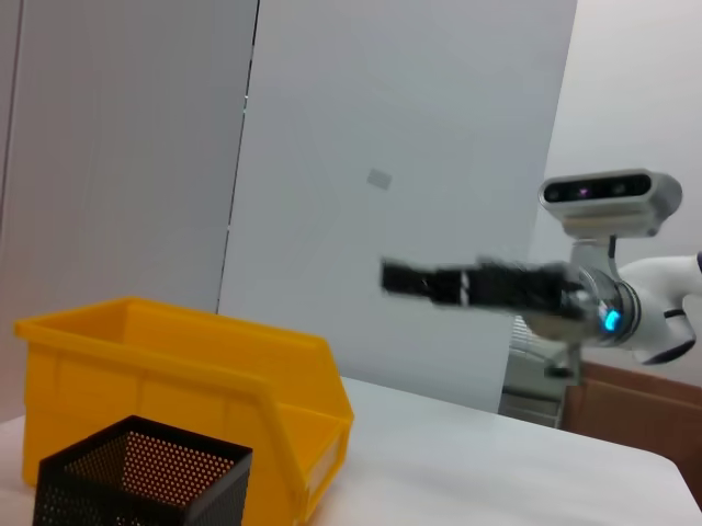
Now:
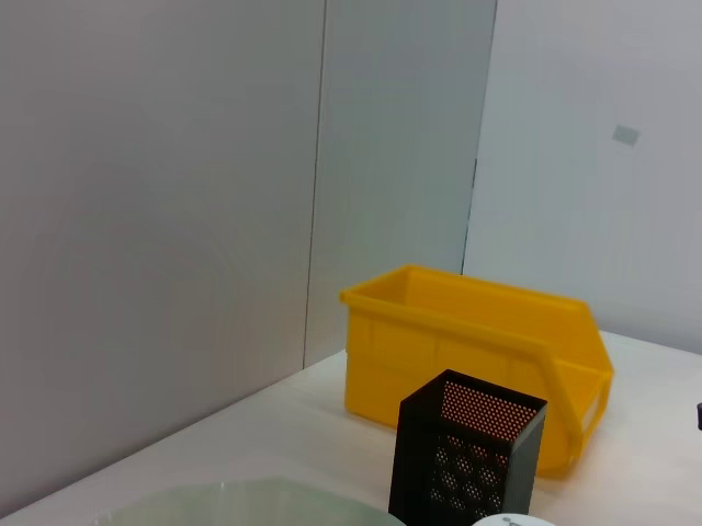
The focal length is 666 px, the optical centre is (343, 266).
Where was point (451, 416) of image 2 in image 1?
[135, 479]
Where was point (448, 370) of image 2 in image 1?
[132, 417]
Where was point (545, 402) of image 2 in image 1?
[250, 451]
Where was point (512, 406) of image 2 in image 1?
[207, 458]
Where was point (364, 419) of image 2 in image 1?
hidden
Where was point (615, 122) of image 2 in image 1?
[369, 164]
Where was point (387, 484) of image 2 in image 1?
out of view
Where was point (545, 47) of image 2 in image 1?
[302, 83]
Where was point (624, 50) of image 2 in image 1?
[377, 94]
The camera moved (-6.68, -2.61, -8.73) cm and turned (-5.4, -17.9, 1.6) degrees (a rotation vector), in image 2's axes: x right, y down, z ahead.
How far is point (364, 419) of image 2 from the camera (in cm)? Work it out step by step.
Same point in image 1: hidden, so can't triangulate
Depth: about 62.5 cm
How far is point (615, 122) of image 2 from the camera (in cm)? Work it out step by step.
Same point in image 1: (369, 164)
Lens distortion: small
Corrected for the turn = (369, 164) rotated by (5.4, 17.9, -1.6) degrees = (586, 85)
Parallax in y = 85 - 122 = -37 px
Pixels from centre = 85 - 266 = -181 px
Depth = (focal length * move down - pixels from centre * move ahead) / parallax = (666 * (-2.61) - (-181) * (-8.73)) / (-37) = (-1738.26 - 1580.13) / (-37) = -3318.39 / (-37) = 89.7 cm
